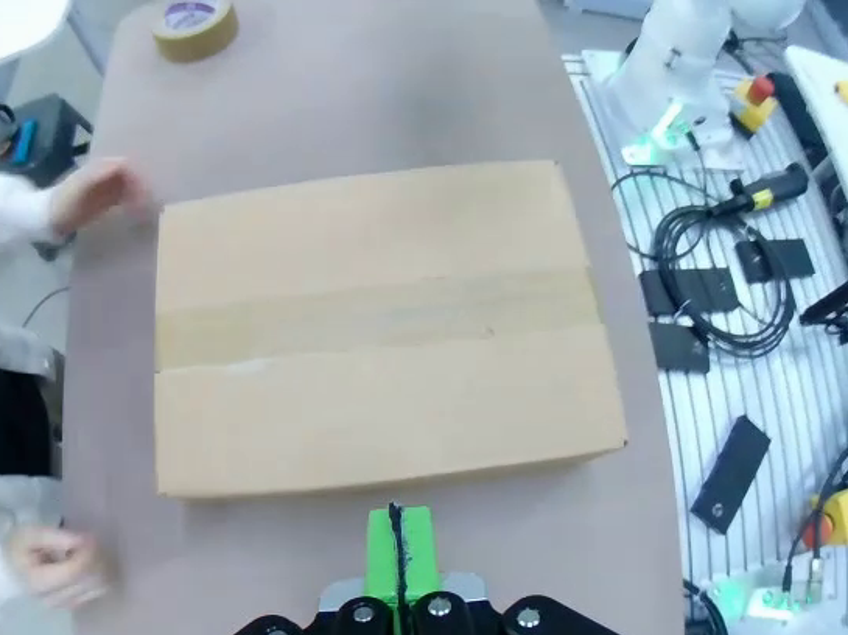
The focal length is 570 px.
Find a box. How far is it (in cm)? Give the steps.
Pixel: (380, 327)
Edge pixels: (155, 356), (594, 302)
Size in pixels = sqrt((594 - 155)^2 + (356 - 302)^2) = 442 px
Actual size: about 34.4 cm
Depth = focal length * actual size / size in pixels = 570 * 34.4 / 442 = 44.4 cm
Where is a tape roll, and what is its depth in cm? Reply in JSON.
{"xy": [193, 30], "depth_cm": 58.1}
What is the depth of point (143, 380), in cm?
52.8
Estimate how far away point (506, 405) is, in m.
0.397
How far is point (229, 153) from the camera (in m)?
0.581
